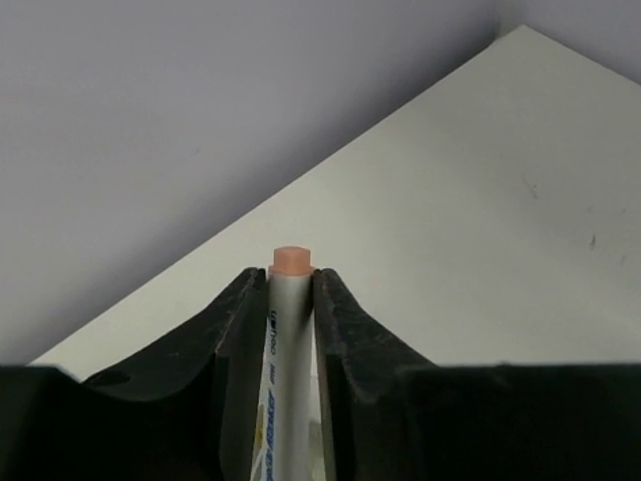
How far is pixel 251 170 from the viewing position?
40.9 cm

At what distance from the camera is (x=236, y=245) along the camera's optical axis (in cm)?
38.9

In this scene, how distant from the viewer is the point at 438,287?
34.7cm

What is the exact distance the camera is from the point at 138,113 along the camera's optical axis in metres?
0.32

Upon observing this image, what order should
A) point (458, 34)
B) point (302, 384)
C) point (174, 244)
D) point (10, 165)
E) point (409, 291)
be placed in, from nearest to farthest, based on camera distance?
point (302, 384) → point (10, 165) → point (409, 291) → point (174, 244) → point (458, 34)

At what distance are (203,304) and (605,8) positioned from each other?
1.180 ft

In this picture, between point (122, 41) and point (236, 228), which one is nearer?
point (122, 41)

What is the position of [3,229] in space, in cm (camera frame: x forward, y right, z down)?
(31.2, -19.1, -0.7)

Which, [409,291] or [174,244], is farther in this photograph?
[174,244]

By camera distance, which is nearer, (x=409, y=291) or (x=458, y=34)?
(x=409, y=291)

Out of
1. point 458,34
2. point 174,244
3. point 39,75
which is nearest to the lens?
point 39,75

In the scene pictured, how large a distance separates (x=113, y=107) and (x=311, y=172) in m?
0.16

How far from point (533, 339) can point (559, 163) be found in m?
0.14

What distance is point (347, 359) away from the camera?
82 mm

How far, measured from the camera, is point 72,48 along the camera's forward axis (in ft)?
0.88

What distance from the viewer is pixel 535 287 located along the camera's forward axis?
0.34 meters

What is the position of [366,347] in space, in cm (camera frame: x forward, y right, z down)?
(8.8, 0.8, 1.8)

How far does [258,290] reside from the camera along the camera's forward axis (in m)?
0.13

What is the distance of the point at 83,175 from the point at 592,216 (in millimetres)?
332

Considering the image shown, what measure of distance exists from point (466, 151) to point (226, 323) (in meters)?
0.34

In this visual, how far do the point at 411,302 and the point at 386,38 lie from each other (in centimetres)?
20.7

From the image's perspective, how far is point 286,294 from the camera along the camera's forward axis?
14.5 centimetres

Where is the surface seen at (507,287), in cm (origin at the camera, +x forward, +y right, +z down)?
(34.0, 11.8, 3.0)
